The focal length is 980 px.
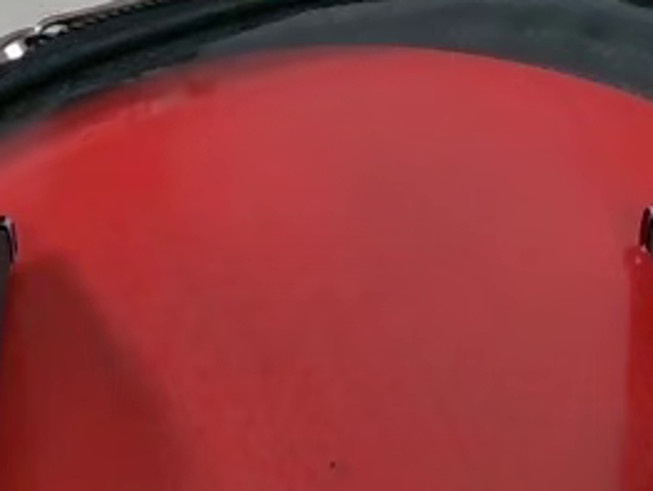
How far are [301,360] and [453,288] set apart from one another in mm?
19

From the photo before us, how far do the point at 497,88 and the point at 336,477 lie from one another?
0.052 meters

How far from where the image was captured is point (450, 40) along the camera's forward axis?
0.130 meters

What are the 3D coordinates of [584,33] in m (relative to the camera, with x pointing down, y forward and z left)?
(-0.028, 0.132, -0.034)

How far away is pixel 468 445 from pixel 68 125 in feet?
0.190

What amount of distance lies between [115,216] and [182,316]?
0.047ft

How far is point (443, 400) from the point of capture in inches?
4.05

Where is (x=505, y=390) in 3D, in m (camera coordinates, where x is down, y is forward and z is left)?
(0.015, 0.104, -0.018)

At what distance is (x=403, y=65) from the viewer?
12.1cm

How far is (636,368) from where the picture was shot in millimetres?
105

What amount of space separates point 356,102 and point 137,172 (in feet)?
0.090

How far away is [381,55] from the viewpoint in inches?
4.80

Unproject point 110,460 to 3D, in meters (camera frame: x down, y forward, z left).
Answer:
(0.021, 0.096, 0.021)

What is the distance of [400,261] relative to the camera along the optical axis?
110 mm

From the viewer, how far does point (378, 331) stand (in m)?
0.106

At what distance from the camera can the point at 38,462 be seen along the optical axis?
0.311 ft

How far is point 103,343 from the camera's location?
0.336 ft
